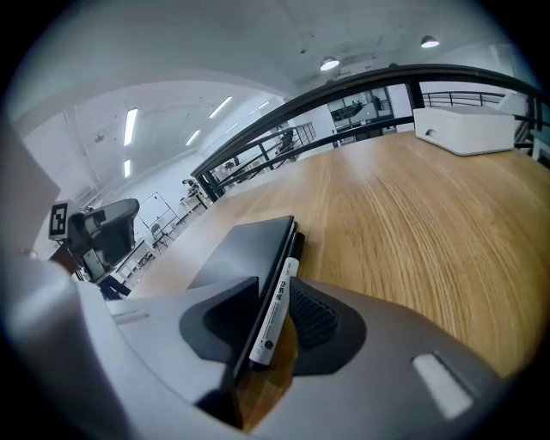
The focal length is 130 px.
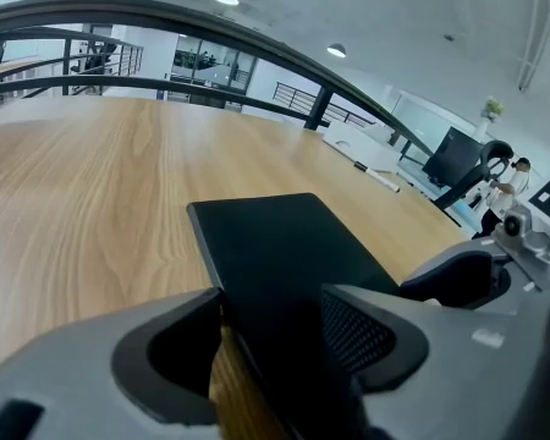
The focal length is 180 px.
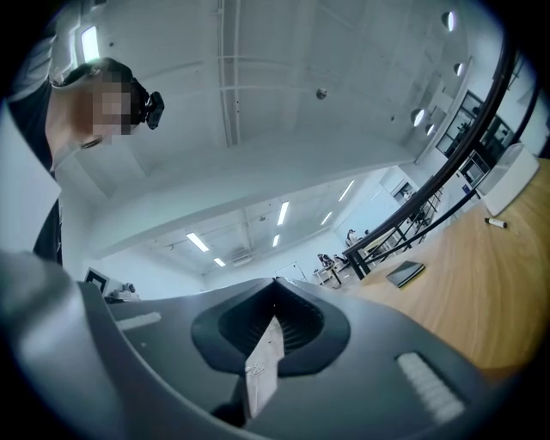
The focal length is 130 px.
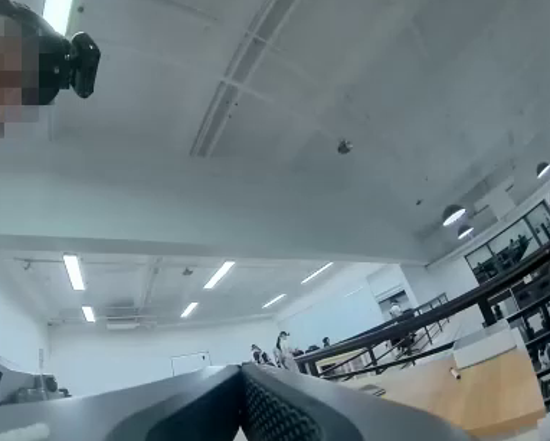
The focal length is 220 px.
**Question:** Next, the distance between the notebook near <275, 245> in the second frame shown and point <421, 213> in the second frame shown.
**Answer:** A straight line from the notebook near <275, 245> in the second frame shown to point <421, 213> in the second frame shown would be 474 mm long.

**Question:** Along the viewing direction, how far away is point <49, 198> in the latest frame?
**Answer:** Point <49, 198> in the latest frame has a depth from the camera of 1270 mm.

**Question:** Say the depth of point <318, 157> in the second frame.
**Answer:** The range from the camera to point <318, 157> in the second frame is 428 mm.

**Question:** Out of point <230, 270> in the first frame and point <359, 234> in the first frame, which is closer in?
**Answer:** Between point <230, 270> in the first frame and point <359, 234> in the first frame, the lens is nearest to point <359, 234> in the first frame.

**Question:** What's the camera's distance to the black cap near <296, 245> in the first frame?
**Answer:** The black cap near <296, 245> in the first frame sits 158 mm from the camera.

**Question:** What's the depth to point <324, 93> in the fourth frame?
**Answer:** Point <324, 93> in the fourth frame appears at a camera distance of 2914 mm.

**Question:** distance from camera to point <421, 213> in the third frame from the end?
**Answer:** The depth of point <421, 213> in the third frame from the end is 412 mm.

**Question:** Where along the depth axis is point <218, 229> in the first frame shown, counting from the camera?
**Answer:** Measured from the camera, point <218, 229> in the first frame shown is 348 mm away.

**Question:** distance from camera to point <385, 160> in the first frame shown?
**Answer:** The image puts point <385, 160> in the first frame shown at a depth of 229 mm.

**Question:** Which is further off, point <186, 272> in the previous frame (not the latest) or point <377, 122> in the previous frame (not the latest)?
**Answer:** Comparing how far point <186, 272> in the previous frame (not the latest) and point <377, 122> in the previous frame (not the latest) are from the camera, the farther is point <186, 272> in the previous frame (not the latest).

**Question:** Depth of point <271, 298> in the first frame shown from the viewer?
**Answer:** The z-distance from the camera to point <271, 298> in the first frame shown is 120 mm.

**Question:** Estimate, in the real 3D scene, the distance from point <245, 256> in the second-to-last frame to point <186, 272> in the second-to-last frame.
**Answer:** The real-world distance between point <245, 256> in the second-to-last frame and point <186, 272> in the second-to-last frame is approximately 2988 mm.

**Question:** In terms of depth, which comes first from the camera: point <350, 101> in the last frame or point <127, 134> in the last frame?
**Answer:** Between point <350, 101> in the last frame and point <127, 134> in the last frame, the lens is nearest to point <127, 134> in the last frame.

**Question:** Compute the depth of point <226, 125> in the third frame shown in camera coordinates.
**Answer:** The image puts point <226, 125> in the third frame shown at a depth of 1957 mm.

